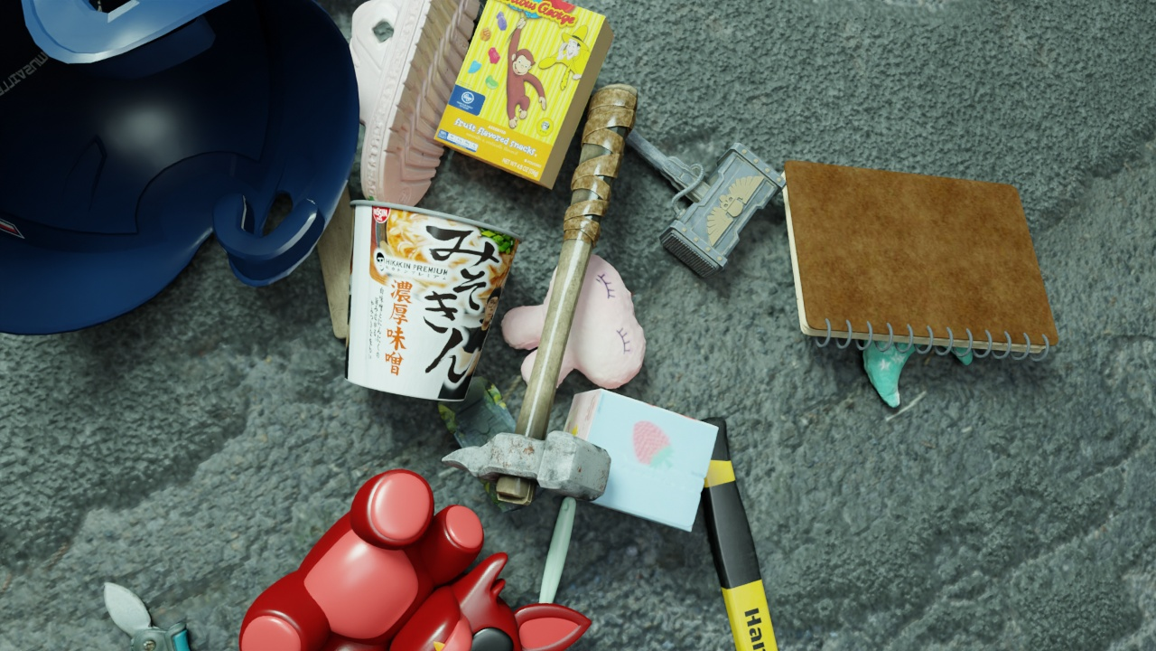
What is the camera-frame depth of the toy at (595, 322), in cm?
64.3
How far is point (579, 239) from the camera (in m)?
0.57
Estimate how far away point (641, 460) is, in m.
0.58
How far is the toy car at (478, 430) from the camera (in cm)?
62.7
